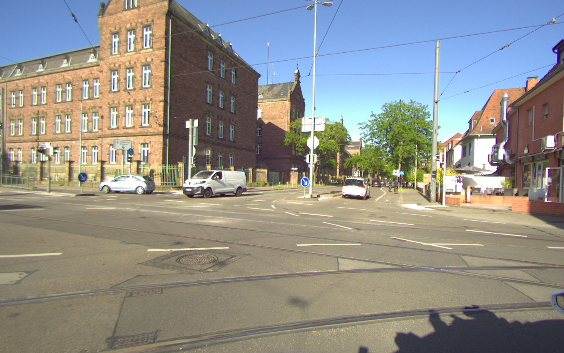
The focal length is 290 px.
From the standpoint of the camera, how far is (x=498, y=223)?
11061 mm

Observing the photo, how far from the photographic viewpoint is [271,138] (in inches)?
2428

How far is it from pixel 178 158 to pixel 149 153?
294 centimetres

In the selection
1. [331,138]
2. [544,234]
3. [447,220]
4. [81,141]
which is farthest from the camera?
[331,138]

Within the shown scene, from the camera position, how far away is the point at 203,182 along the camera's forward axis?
19.6 meters

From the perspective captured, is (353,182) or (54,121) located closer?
(353,182)

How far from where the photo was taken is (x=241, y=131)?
42719 mm

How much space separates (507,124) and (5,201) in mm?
34383

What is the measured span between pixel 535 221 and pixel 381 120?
1708 inches

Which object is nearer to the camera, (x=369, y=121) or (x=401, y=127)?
(x=401, y=127)

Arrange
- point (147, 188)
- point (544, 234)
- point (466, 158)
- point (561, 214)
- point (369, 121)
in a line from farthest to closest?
point (369, 121), point (466, 158), point (147, 188), point (561, 214), point (544, 234)

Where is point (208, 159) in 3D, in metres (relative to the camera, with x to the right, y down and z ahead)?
(-9.37, -2.32, 35.87)

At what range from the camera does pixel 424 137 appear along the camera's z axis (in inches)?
1899

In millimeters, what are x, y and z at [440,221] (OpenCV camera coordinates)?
(5763, 1532, 10691)

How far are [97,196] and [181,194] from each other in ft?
20.1

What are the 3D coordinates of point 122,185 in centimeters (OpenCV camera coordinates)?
(-1201, 48, 2153)

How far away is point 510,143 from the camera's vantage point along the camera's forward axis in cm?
2367

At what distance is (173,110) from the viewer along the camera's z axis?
1183 inches

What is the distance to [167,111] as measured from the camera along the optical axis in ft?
95.5

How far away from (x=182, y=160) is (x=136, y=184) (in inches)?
274

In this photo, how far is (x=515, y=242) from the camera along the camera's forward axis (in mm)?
7252

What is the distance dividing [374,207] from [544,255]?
983 cm

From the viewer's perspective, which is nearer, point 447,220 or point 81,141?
point 447,220
